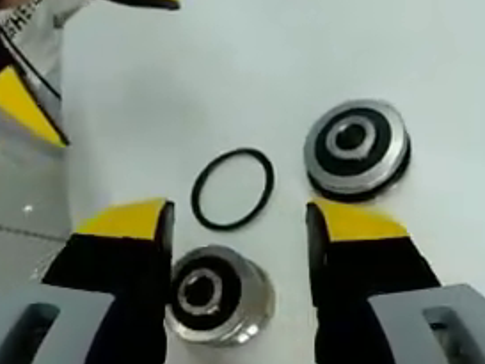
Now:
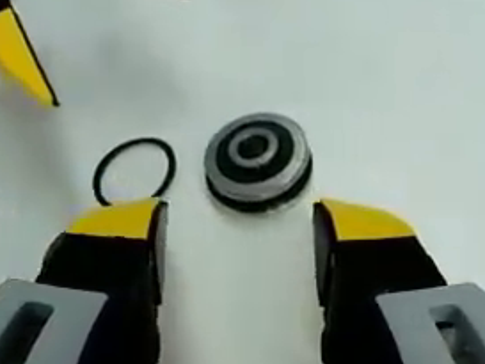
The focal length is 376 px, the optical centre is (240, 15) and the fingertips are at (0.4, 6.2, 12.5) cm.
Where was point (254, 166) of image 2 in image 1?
[356, 156]
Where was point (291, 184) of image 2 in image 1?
[395, 168]
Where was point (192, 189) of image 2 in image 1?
[295, 190]
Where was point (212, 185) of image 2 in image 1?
[316, 183]
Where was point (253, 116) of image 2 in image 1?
[343, 105]
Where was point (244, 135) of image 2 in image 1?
[340, 127]
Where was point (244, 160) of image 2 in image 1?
[344, 152]
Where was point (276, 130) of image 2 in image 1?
[371, 116]
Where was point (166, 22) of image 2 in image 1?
[202, 34]
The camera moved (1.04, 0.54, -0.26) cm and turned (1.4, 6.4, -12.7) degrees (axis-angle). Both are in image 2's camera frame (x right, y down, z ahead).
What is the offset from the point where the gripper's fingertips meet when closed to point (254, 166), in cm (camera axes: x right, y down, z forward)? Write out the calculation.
Same point in image 1: (356, 156)
Lens distortion: too large to triangulate
Estimated depth: about 13.2 cm
Right of the camera: about 0.5 cm
Down from the camera: about 5.6 cm
Offset = (right, down, depth) - fingertips = (0.5, 5.6, 13.2) - (0.4, 6.2, 12.5) = (0.1, -0.6, 0.7) cm
Between the fingers? maybe
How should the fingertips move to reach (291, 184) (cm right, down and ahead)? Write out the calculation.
Same point in image 1: (395, 168)
Lens distortion: too large to triangulate
Estimated depth: about 12.6 cm
Right of the camera: about 1.8 cm
Down from the camera: about 6.1 cm
Offset = (right, down, depth) - fingertips = (1.8, 6.1, 12.6) - (0.4, 6.2, 12.5) = (1.4, -0.1, 0.1) cm
Between the fingers? yes
